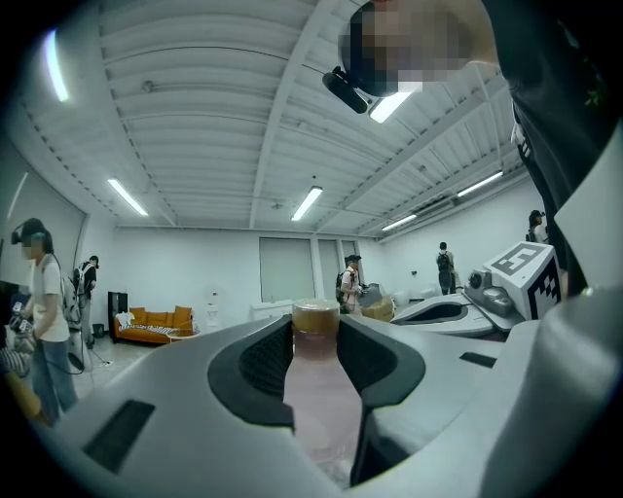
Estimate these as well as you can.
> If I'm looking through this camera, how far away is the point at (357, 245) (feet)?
19.4 ft
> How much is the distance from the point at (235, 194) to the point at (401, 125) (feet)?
10.5 ft
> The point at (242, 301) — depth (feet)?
11.9 ft
